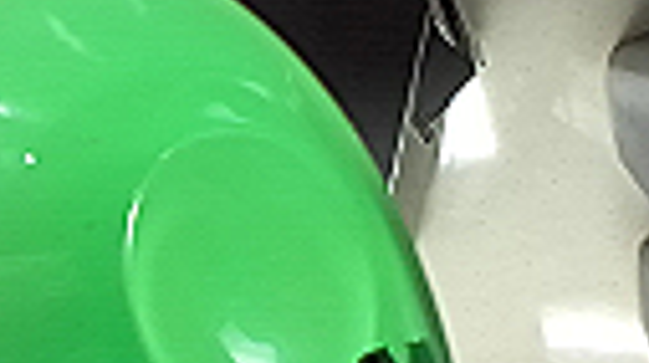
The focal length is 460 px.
<question>Am I right that the surface at (539, 166) is closer to the camera than the surface at (114, 94), or not? Answer in JSON.</question>
<answer>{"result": false}</answer>
<question>How do the surface at (580, 191) and the surface at (201, 2) compare, which is closer to the camera? Answer in JSON.</question>
<answer>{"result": "surface at (201, 2)"}</answer>
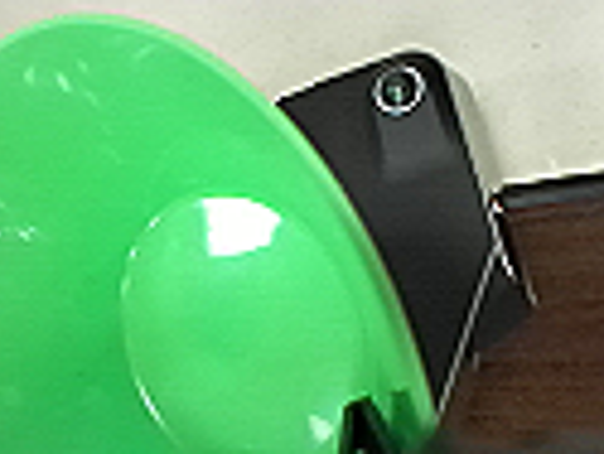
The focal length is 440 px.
<question>Am I right that the surface at (350, 311) is closer to the camera than the surface at (99, 219), or not? Answer in JSON.</question>
<answer>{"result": true}</answer>
<question>How do the surface at (326, 335) and the surface at (538, 108) compare, which is closer to the camera? Answer in JSON.</question>
<answer>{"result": "surface at (326, 335)"}</answer>
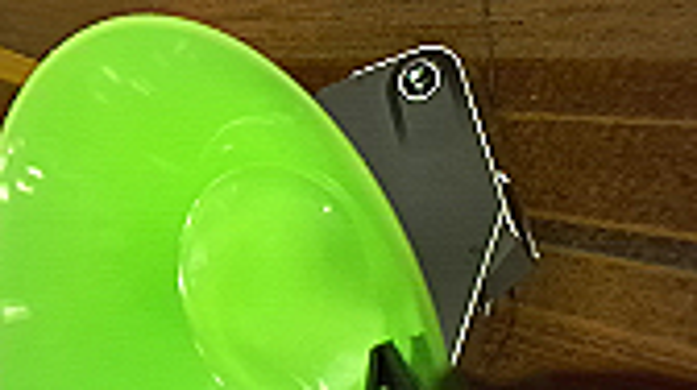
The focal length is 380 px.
<question>Am I right that the surface at (242, 97) is closer to the camera than the surface at (595, 180), or not? Answer in JSON.</question>
<answer>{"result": true}</answer>
<question>How do the surface at (657, 80) and the surface at (350, 35) compare, which is closer to the camera? Answer in JSON.</question>
<answer>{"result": "surface at (657, 80)"}</answer>
